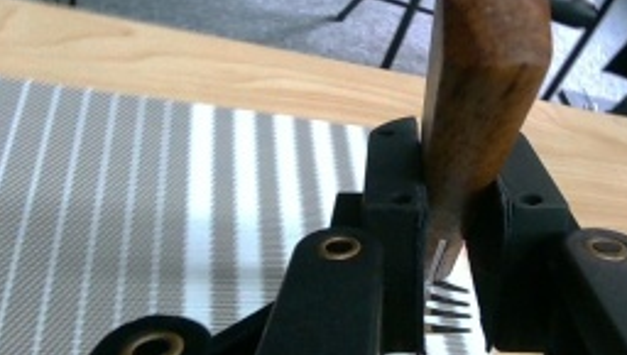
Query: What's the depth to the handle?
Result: That's 6.0cm.
